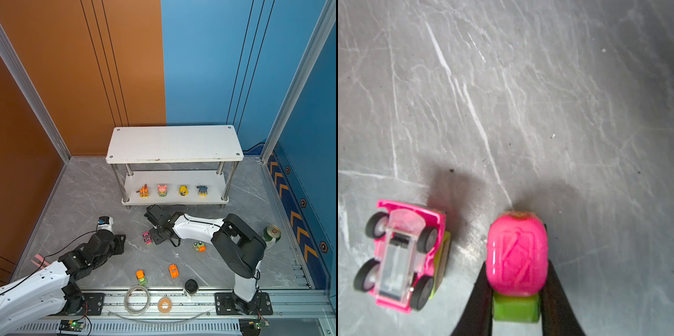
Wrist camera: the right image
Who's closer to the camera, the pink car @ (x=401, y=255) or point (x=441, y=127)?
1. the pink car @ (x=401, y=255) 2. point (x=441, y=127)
1
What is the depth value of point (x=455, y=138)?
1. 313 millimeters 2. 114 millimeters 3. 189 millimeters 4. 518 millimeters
2
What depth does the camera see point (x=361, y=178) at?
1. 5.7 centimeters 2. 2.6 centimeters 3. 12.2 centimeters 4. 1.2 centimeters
3
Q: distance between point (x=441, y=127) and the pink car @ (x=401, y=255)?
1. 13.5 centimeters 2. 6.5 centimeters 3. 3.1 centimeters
2
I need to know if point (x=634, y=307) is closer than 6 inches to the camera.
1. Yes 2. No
1
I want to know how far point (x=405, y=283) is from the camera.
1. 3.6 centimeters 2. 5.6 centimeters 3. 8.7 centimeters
3
